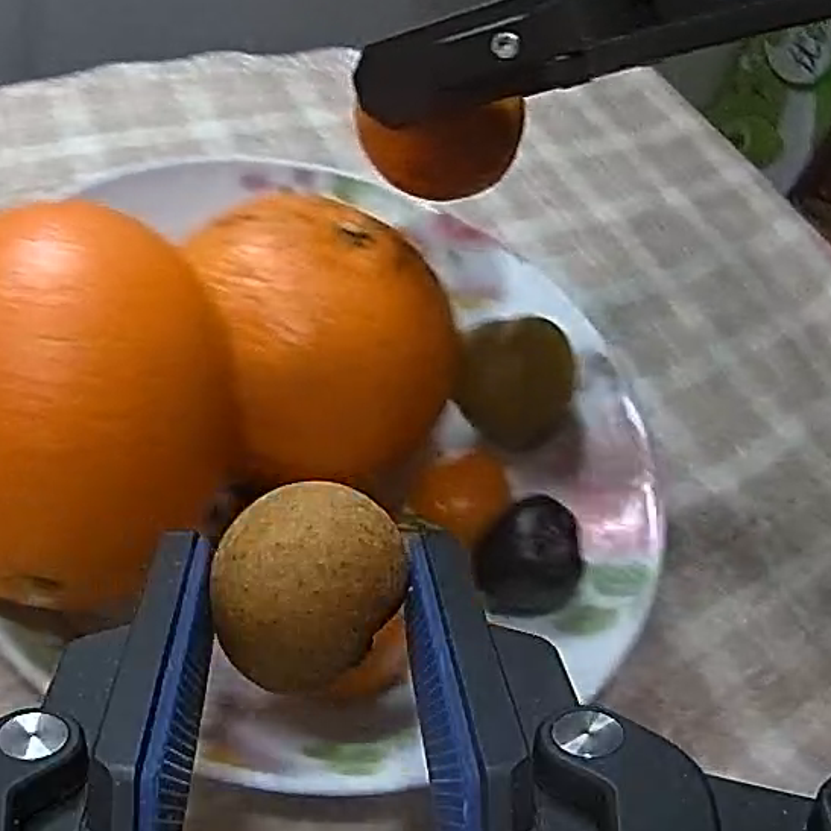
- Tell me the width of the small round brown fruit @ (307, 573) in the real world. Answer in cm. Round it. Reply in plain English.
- In reality, the small round brown fruit @ (307, 573) is 2 cm wide.
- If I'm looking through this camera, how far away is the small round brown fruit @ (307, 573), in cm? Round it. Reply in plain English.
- In camera coordinates, the small round brown fruit @ (307, 573) has a depth of 11 cm.
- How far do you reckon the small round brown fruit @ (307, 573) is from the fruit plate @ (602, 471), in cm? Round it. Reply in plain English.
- A string stretched from the small round brown fruit @ (307, 573) to the fruit plate @ (602, 471) would measure 14 cm.
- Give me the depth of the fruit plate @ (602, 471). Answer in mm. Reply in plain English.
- The fruit plate @ (602, 471) lies at roughly 224 mm from the camera.
